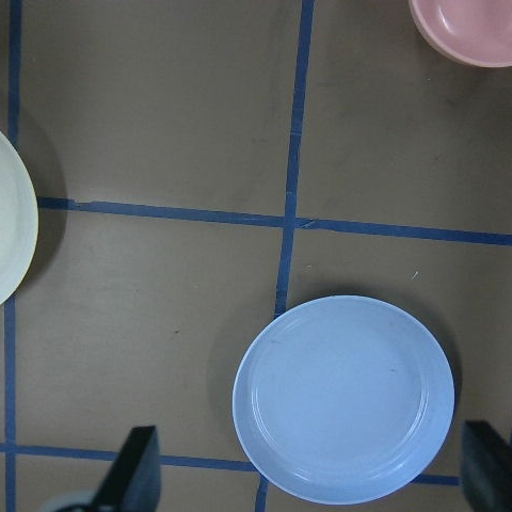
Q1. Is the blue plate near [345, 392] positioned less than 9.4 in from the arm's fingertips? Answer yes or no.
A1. no

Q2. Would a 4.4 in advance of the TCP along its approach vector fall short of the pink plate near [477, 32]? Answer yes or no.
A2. yes

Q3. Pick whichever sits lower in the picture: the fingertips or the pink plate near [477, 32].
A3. the fingertips

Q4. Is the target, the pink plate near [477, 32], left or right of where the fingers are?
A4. right

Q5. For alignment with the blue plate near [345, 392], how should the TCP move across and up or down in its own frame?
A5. right by 2.3 in and down by 3.9 in

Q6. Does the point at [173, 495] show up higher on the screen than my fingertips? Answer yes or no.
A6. no

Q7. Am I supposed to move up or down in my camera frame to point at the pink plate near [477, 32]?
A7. up

